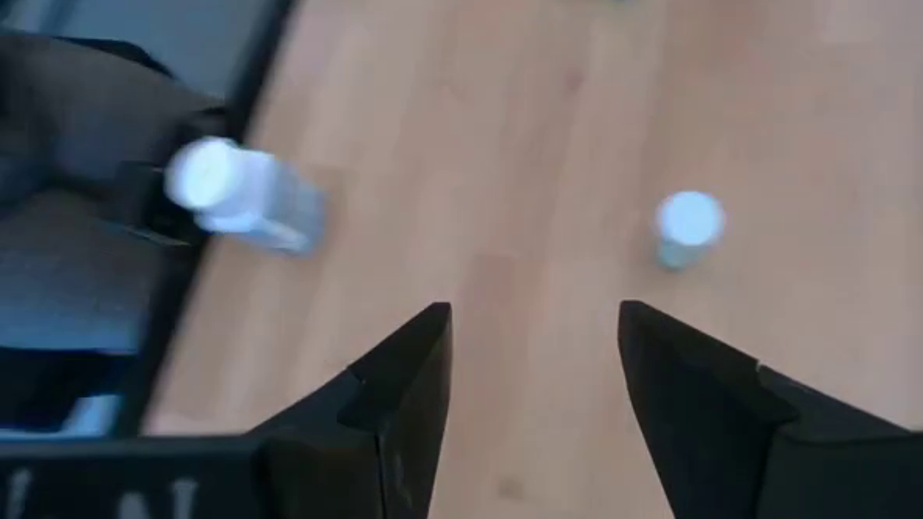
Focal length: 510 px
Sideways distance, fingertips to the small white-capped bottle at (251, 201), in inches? Roughly 5.8 in to the left.
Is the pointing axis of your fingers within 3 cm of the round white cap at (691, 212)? no
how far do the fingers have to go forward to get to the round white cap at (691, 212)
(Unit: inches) It's 4.8 in.
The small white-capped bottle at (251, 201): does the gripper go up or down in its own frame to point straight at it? Move down.
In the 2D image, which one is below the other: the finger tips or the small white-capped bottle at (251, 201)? The finger tips appear below the small white-capped bottle at (251, 201) in the 2D image.
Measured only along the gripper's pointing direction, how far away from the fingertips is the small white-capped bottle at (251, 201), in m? About 0.170 m.
